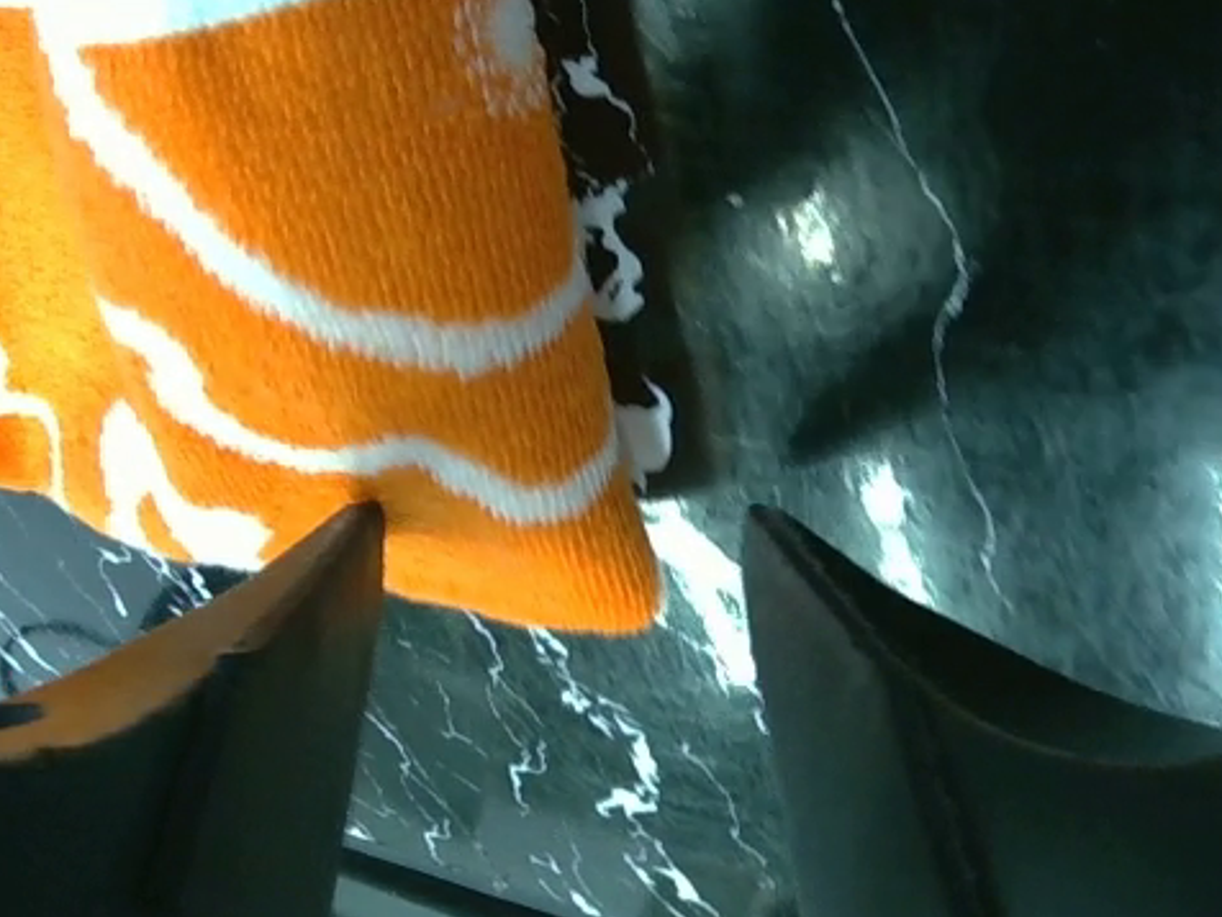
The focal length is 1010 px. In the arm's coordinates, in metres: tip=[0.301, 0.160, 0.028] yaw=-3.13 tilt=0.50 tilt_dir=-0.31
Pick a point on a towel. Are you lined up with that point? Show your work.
Towel: pixel (160, 214)
Going straight down, the gripper lands at: (560, 524)
Gap right in the image: about -0.035 m
Gap up in the image: about 0.056 m
Image right, in the arm's axes = (cos(yaw), sin(yaw)) = (cos(-3.13), sin(-3.13)) = (-1.000, -0.012)
Image up, in the arm's axes = (-sin(yaw), cos(yaw)) = (0.012, -1.000)
Move = gap right * image right + gap up * image up = -0.035 * (-1.000, -0.012) + 0.056 * (0.012, -1.000) = (0.036, -0.056) m
New position = tip + move = (0.301, 0.160) + (0.036, -0.056) = (0.337, 0.104) m
Distance to move = sqrt(0.036^2 + (-0.056)^2) = 0.067 m
Lined up (within 0.02 m)? 0.067 >= 0.02, so no
